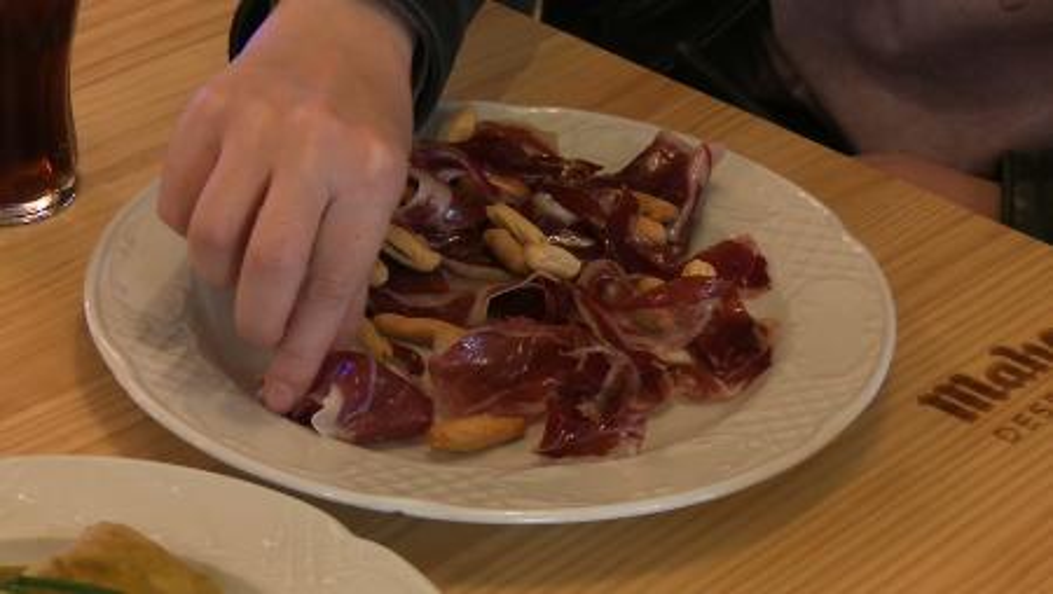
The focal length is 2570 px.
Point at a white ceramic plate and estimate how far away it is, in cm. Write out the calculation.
Pixel: (527, 482)
Opposite edges: (120, 377), (892, 342)
Apparent span = √((892 - 120)² + (377 - 342)²) = 773 px
Physical span ≈ 25.5 cm
Depth = focal length × physical span / apparent span = 2570 × 25.5 / 773 = 84.8 cm
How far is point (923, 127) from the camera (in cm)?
119.2
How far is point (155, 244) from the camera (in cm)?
91.7
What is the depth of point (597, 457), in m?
0.832
